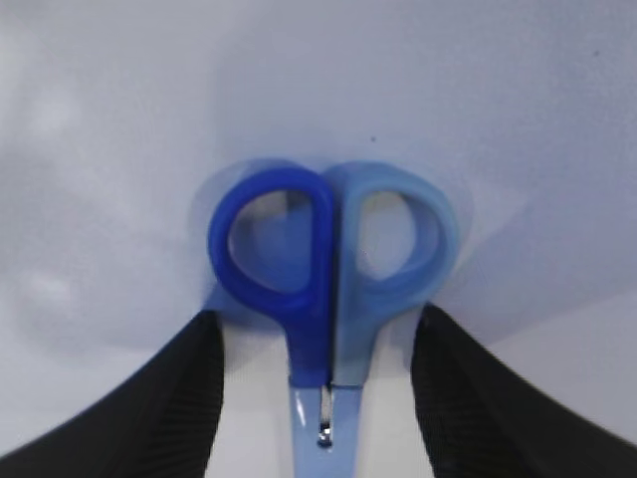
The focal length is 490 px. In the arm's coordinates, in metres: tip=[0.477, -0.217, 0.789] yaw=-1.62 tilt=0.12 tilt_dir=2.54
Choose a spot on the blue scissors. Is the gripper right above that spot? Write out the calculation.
Blue scissors: at (329, 299)
Spot straight below the gripper: (316, 322)
Error right in the image ≈ 0.003 m
Error up in the image ≈ 0.012 m
Image right, in the arm's axes = (cos(yaw), sin(yaw)) = (cos(-1.62), sin(-1.62)) = (-0.049, -0.999)
Image up, in the arm's axes = (-sin(yaw), cos(yaw)) = (0.999, -0.049)
Move = error right * image right + error up * image up = 0.003 * (-0.049, -0.999) + 0.012 * (0.999, -0.049) = (0.012, -0.004) m
Target = tip + move = (0.477, -0.217) + (0.012, -0.004) = (0.489, -0.221) m
Distance to move = sqrt(0.012^2 + (-0.004)^2) = 0.013 m
Lined up (within 0.02 m)? 0.013 < 0.02, so yes
